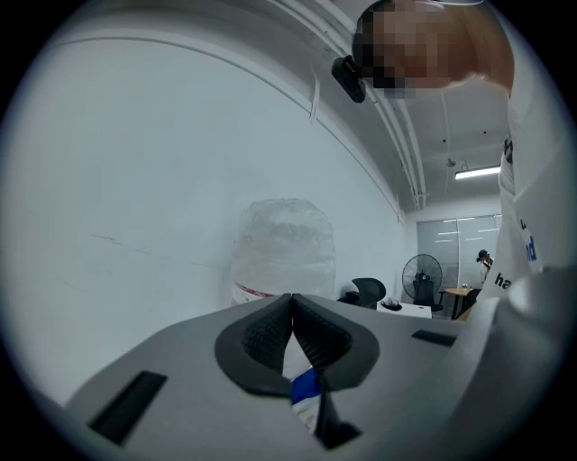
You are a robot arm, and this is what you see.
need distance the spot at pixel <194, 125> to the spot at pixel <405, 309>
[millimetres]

approx 2007 mm

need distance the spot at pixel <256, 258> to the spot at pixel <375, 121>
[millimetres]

approx 2099 mm

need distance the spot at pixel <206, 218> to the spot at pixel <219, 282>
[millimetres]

approx 189 mm

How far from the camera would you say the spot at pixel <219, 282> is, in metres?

That's 0.354 m.

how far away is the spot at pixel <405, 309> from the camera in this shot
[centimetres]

Depth: 100.6 cm.

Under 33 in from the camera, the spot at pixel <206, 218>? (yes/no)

yes

